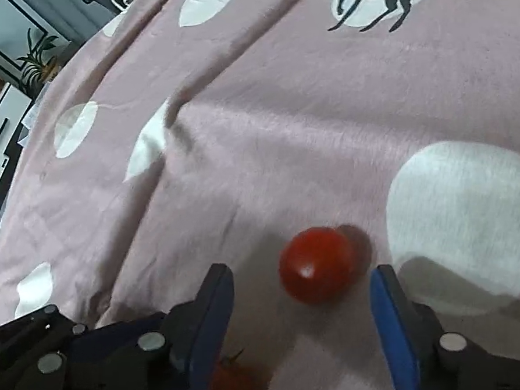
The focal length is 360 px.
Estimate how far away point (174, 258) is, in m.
0.18
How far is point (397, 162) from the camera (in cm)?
12.7
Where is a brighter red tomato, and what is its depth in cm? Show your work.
Location: (318, 261)
Edges: (279, 266), (356, 266)
Size in pixels = 356 − 279 = 77 px
Real size ≈ 3.0 cm
Distance = focal length × real size ÷ size in pixels = 360 × 3.0 ÷ 77 = 14.0 cm
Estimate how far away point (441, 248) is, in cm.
12.6
